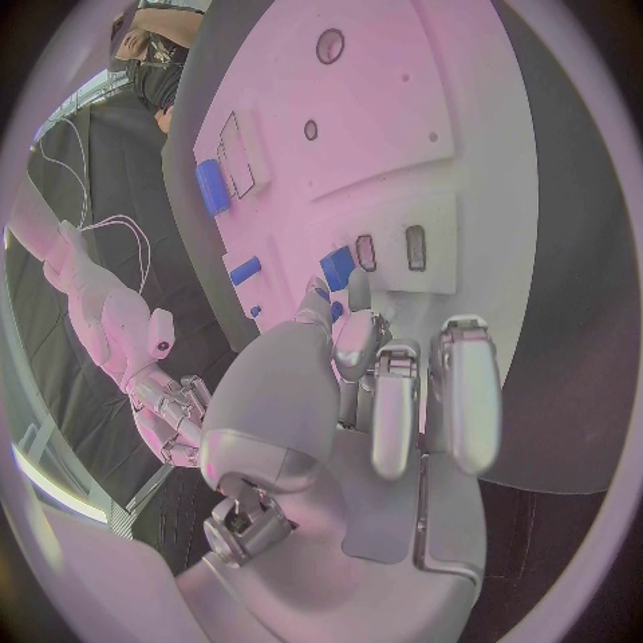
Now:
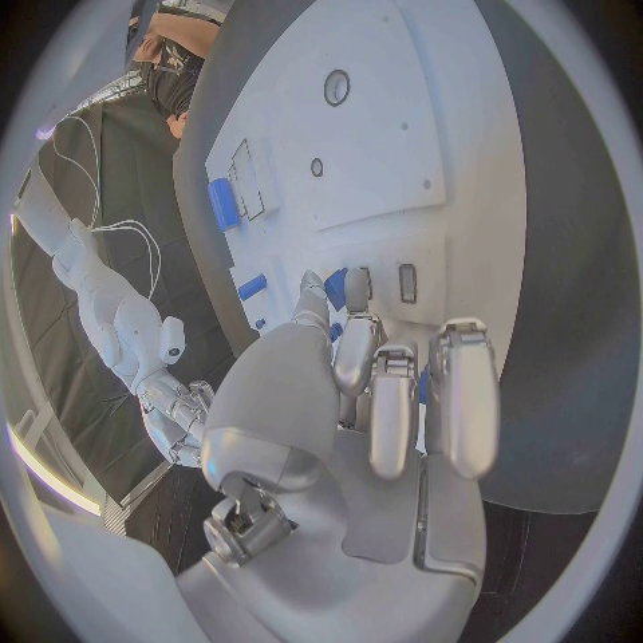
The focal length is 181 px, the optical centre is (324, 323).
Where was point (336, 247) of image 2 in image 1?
[334, 215]
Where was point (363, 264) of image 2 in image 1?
[365, 231]
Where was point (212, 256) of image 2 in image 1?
[204, 246]
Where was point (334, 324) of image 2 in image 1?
[334, 303]
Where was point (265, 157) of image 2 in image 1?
[255, 129]
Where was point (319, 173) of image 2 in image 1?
[313, 136]
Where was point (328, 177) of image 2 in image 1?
[324, 139]
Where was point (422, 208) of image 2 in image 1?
[429, 164]
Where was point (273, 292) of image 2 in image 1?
[268, 275]
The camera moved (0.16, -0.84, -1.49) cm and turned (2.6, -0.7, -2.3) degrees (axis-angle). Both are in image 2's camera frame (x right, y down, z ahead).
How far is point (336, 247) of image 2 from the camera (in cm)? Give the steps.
In image 1: (334, 215)
Lens distortion: too large to triangulate
Depth by eye ≈ 14.5 cm
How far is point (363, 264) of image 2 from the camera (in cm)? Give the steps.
In image 1: (365, 231)
Lens distortion: too large to triangulate
Depth by eye ≈ 13.3 cm
